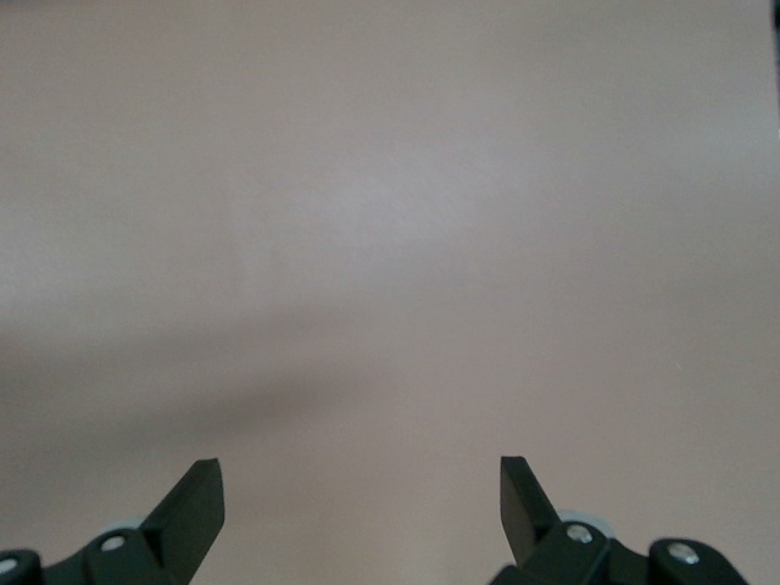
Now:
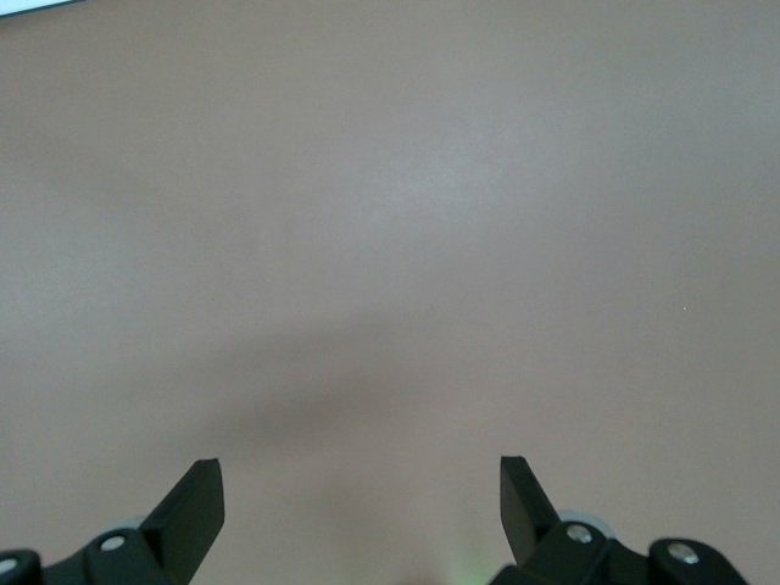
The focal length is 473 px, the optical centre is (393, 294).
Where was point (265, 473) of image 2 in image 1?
[235, 536]
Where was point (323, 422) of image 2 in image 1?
[304, 480]
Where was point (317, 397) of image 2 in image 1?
[299, 453]
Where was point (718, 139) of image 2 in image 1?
[715, 198]
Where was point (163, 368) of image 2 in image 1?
[123, 419]
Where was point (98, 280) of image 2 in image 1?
[48, 317]
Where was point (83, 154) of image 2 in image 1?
[39, 171]
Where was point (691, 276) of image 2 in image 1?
[686, 332]
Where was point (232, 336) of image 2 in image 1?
[205, 385]
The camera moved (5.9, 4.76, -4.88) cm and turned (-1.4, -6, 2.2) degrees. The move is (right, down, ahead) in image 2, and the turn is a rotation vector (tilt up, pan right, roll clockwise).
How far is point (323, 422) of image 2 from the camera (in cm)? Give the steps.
Match in image 1: (304, 480)
Lens distortion: small
Without the rotation = (304, 480) rotated by (1.4, 6, -2.2) degrees = (362, 467)
Parallax in y = 467 - 422 = 45 px
Pixels from centre = 467 - 294 = 173 px
Depth = (focal length * move down - pixels from centre * move ahead) / parallax = (473 * 4.76 - 173 * (-4.88)) / 45 = (2251.48 - (-844.24)) / 45 = 3095.72 / 45 = 68.8 cm
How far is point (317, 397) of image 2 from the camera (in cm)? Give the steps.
Match in image 1: (299, 453)
Lens distortion: small
Without the rotation = (299, 453) rotated by (1.4, 6, -2.2) degrees = (356, 441)
Parallax in y = 441 - 397 = 44 px
Pixels from centre = 441 - 294 = 147 px
Depth = (focal length * move down - pixels from centre * move ahead) / parallax = (473 * 4.76 - 147 * (-4.88)) / 44 = (2251.48 - (-717.36)) / 44 = 2968.84 / 44 = 67.5 cm
